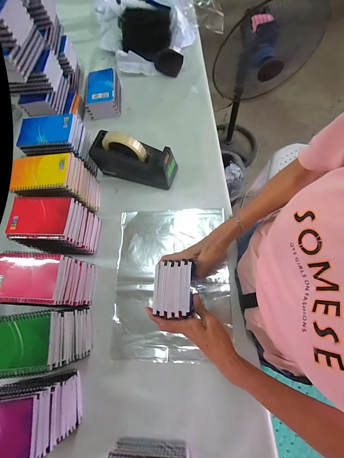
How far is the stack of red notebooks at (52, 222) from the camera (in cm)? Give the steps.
Edge pixels: (8, 219), (100, 229)
Physical size ~ 21.0 cm
Apparent size = sqrt((100 - 8)**2 + (229 - 219)**2) = 93 px
Focal length ~ 220 px
Depth = focal length * physical size / apparent size = 220 * 21.0 / 93 = 49.7 cm
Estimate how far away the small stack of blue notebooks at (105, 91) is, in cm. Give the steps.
Edge pixels: (103, 69), (103, 119)
Physical size ~ 15.2 cm
Apparent size = 119 - 69 = 50 px
Depth = focal length * physical size / apparent size = 220 * 15.2 / 50 = 66.9 cm
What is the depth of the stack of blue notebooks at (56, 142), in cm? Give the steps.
Edge pixels: (16, 144), (97, 168)
Physical size ~ 21.6 cm
Apparent size = sqrt((97 - 16)**2 + (168 - 144)**2) = 84 px
Depth = focal length * physical size / apparent size = 220 * 21.6 / 84 = 56.6 cm
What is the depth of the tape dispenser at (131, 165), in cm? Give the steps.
Edge pixels: (90, 148), (176, 172)
Physical size ~ 22.3 cm
Apparent size = sqrt((176 - 90)**2 + (172 - 148)**2) = 89 px
Depth = focal length * physical size / apparent size = 220 * 22.3 / 89 = 55.1 cm
